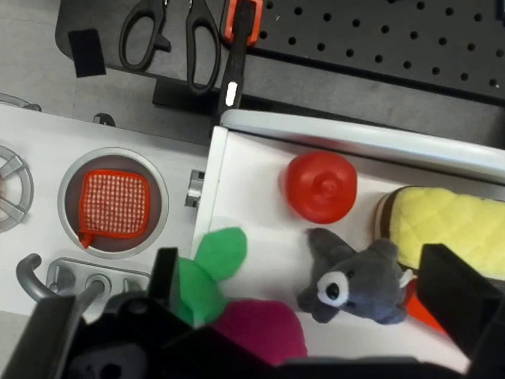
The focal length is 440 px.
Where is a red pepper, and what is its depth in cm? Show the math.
Position in the image: (321, 187)
Endpoints: (283, 187), (357, 187)
Size in the image = 357 − 283 = 74 px
Physical size ≈ 3.8 cm
Distance = focal length × physical size / size in the image = 440 × 3.8 / 74 = 22.6 cm
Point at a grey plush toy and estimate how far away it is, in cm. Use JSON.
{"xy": [356, 285], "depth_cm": 22.8}
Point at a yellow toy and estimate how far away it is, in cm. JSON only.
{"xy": [468, 233], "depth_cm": 22.7}
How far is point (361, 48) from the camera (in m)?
0.380
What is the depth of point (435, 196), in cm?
23.3
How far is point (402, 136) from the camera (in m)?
0.222
